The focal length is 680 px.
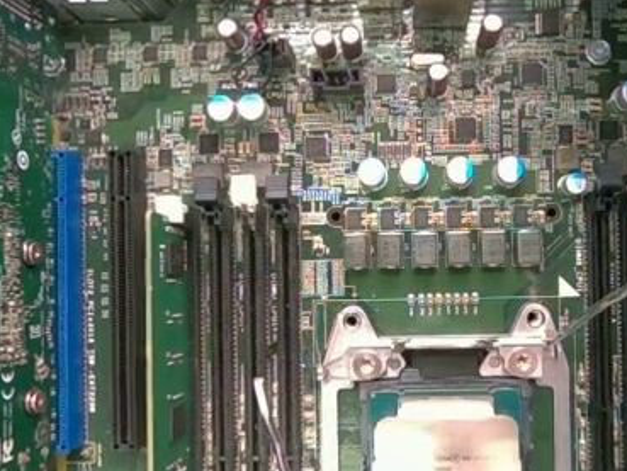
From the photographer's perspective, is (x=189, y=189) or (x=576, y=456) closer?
(x=576, y=456)

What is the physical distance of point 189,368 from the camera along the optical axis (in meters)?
0.206

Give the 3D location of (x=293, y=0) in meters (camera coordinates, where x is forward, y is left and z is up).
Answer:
(0.216, 0.006, 0.073)

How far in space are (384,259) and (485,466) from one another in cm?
6.8

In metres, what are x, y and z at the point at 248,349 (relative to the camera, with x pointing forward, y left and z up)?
(0.209, 0.019, -0.035)

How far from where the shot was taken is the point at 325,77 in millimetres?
207

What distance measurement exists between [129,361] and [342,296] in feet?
0.217

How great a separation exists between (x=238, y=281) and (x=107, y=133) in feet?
0.206

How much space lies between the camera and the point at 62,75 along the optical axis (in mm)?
225

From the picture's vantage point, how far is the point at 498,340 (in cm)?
19.7

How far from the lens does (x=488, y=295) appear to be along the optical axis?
7.93 inches

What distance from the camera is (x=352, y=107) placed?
0.694 feet

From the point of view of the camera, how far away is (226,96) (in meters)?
0.217

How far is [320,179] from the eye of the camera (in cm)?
21.1

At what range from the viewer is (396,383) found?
0.655 feet

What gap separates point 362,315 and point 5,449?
102 millimetres

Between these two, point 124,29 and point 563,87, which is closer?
point 563,87

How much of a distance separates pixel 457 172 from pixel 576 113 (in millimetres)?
43

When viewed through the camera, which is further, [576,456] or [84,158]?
[84,158]

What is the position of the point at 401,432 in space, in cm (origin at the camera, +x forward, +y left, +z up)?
(19.5, -2.6, -5.8)

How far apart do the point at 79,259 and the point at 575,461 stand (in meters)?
0.165
